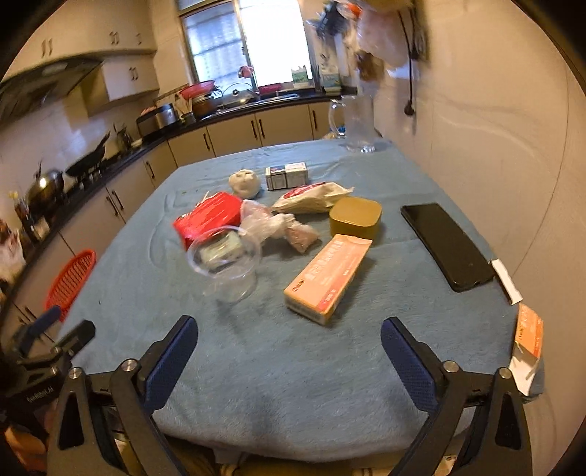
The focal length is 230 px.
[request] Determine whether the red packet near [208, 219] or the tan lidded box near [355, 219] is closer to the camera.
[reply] The tan lidded box.
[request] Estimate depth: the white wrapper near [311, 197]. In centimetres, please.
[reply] 31 centimetres.
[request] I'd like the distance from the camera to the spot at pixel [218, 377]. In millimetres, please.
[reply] 176 millimetres.
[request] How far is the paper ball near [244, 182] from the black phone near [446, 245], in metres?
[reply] 0.34 metres.
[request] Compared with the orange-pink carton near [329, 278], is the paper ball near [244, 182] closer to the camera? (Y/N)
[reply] N.
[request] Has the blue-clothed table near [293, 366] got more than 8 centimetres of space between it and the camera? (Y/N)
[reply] Y.
